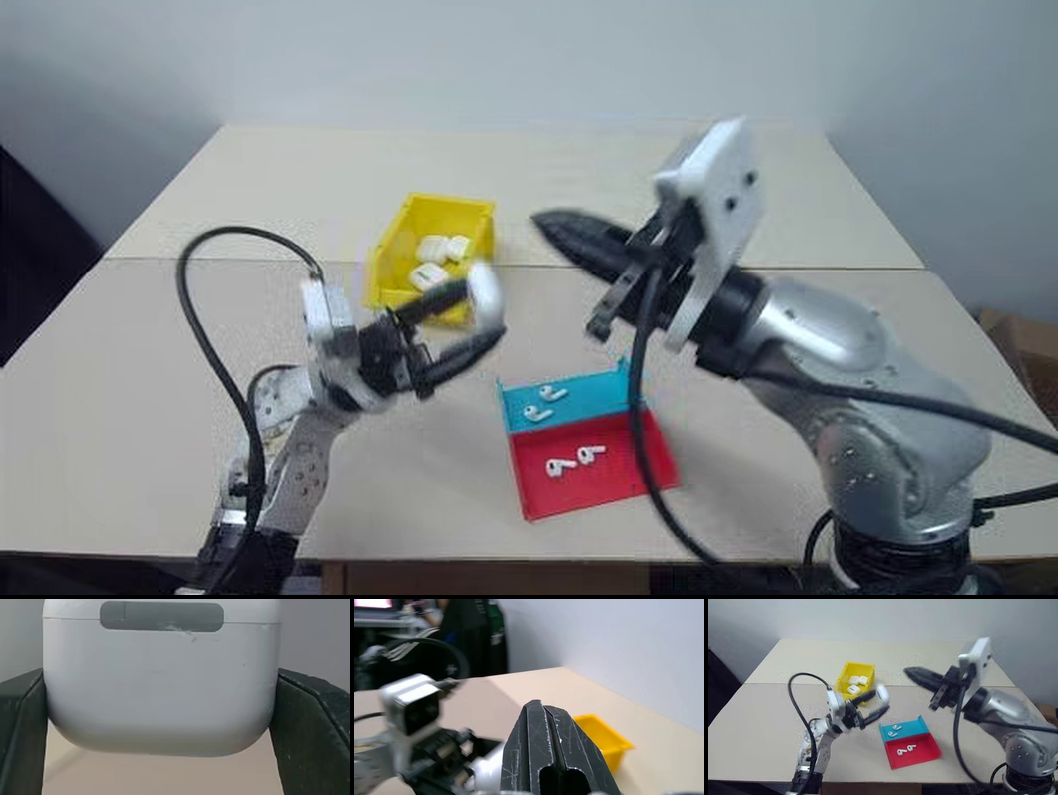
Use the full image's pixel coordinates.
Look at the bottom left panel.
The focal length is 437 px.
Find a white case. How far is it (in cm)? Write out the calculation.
Position in the image: (164, 656)
Endpoints: (43, 656), (278, 656)
Apparent size = 278 - 43 = 235 px
True size ≈ 4.8 cm
Depth = focal length · true size / apparent size = 437 · 4.8 / 235 = 8.9 cm
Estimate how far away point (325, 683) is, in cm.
8.3
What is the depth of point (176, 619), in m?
0.086
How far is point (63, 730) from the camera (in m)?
0.094
